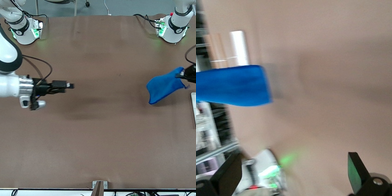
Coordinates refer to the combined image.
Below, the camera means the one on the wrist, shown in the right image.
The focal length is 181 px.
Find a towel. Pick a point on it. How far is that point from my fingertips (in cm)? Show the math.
Where the fingertips would meet: pixel (294, 155), depth: about 16.4 cm
Towel: pixel (222, 89), depth: about 58.3 cm
Forward = object depth - fingertip depth = 58.3 - 16.4 = 41.9 cm
Right of the fingertips: about -26.3 cm
Down from the fingertips: about -6.3 cm
Distance = sqrt(forward^2 + right^2 + down^2) = sqrt(41.9^2 + (-26.3)^2 + (-6.3)^2) = 49.9 cm
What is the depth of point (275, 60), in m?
0.68
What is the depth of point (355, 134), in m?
0.47
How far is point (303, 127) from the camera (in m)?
0.65
